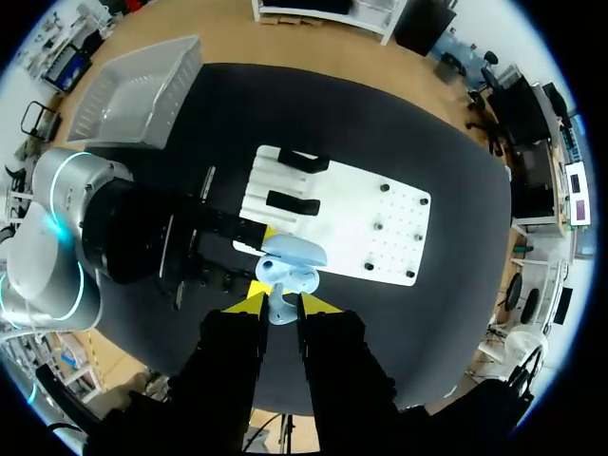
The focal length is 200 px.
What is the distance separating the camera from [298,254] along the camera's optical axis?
14.0 centimetres

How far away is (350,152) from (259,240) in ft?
0.706

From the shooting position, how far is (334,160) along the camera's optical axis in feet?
0.947

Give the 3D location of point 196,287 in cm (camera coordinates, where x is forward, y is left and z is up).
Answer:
(27.7, 14.7, -10.2)

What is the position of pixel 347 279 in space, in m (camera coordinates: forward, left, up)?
(0.282, -0.083, -0.086)

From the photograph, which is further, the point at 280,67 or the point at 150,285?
the point at 280,67

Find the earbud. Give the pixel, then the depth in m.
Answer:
(277,307), 0.097 m

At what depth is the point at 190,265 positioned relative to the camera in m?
0.151

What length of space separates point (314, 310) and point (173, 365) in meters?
0.385

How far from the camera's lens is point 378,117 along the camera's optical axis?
0.962ft

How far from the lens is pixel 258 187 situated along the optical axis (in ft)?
0.920

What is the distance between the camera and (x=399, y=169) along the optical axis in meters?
0.289

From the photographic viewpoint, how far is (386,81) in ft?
3.518

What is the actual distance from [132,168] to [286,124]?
297mm

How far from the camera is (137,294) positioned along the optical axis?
27.2 centimetres

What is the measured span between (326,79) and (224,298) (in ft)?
1.350

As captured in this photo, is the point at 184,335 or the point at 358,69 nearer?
the point at 184,335
